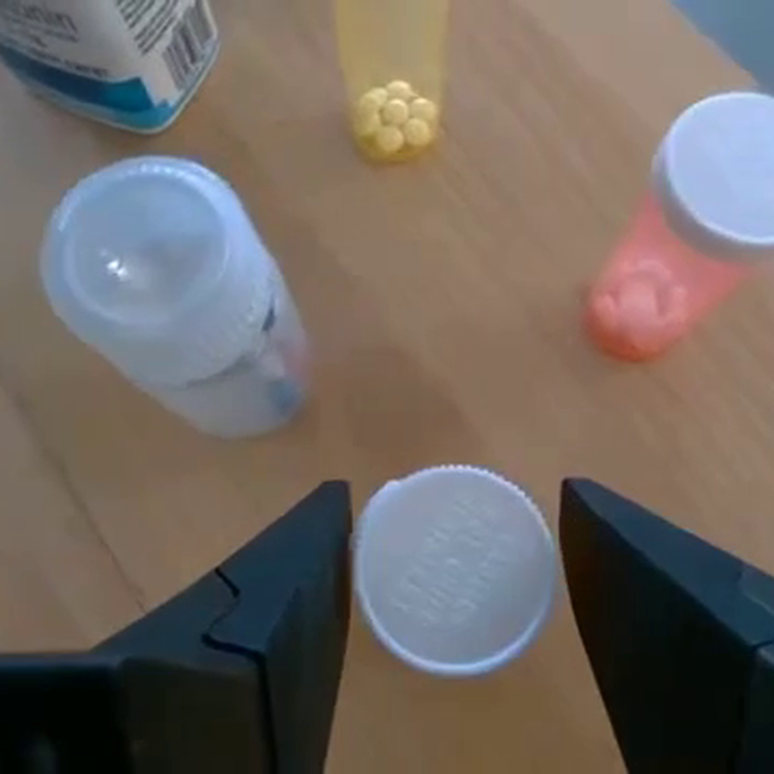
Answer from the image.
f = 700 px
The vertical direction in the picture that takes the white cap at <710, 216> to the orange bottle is down.
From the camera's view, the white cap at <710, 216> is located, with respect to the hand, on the right.
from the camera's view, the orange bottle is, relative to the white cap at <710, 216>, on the left.
